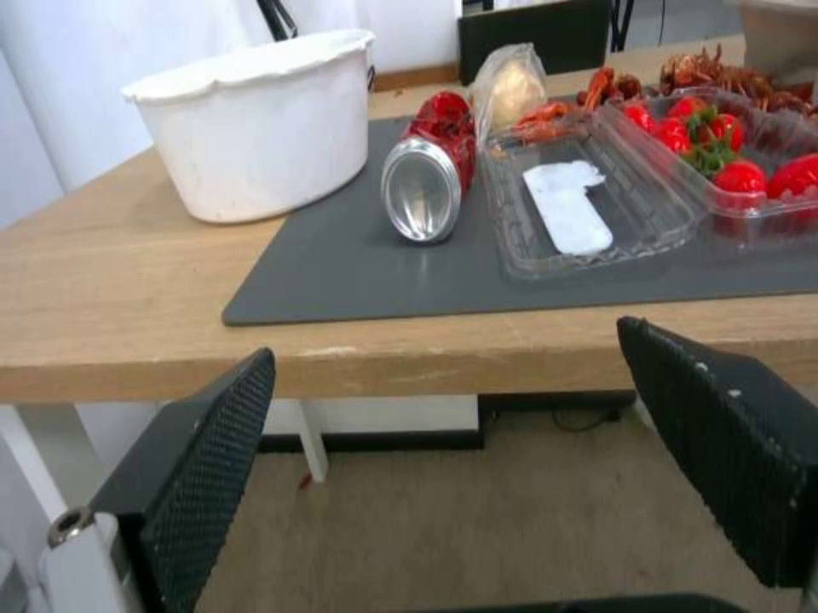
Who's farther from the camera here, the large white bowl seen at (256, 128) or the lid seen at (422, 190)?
The large white bowl.
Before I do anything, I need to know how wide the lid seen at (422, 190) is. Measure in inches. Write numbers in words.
Two inches.
